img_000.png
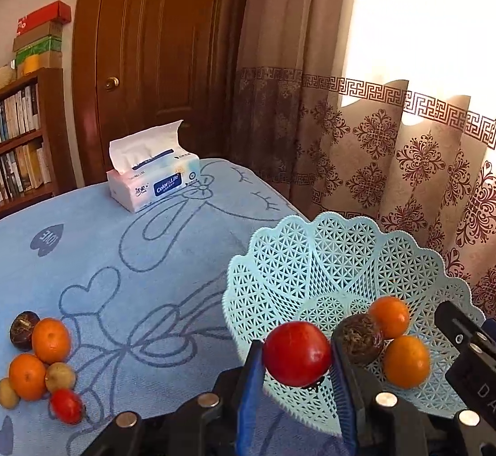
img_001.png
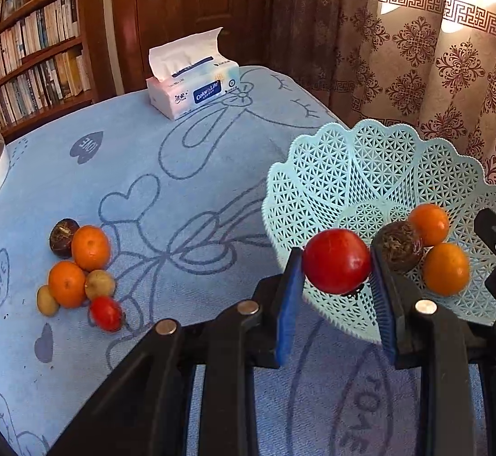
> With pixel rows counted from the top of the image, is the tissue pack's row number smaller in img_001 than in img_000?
yes
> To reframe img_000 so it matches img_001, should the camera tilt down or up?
down
